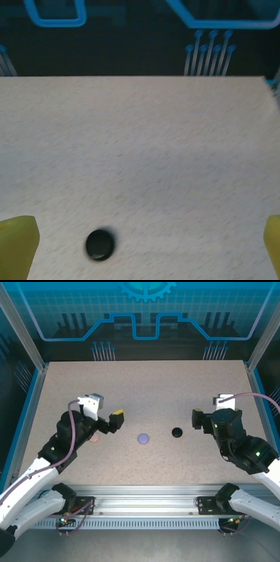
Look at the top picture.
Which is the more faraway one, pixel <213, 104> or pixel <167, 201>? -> pixel <213, 104>
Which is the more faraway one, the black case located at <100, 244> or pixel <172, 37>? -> pixel <172, 37>
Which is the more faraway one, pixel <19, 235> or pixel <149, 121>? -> pixel <149, 121>
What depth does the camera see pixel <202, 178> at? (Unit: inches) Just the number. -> 17.6
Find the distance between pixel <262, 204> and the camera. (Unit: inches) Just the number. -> 16.1
